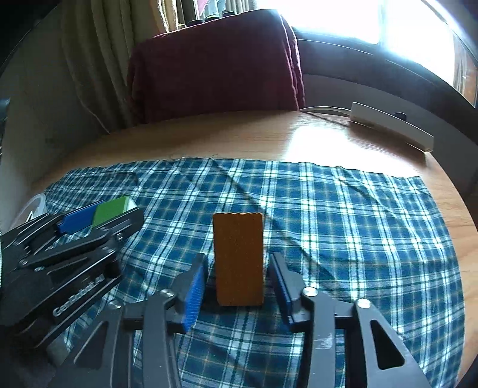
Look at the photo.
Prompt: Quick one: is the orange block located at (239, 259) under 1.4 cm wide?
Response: No

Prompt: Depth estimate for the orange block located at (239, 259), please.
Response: Roughly 10.4 cm

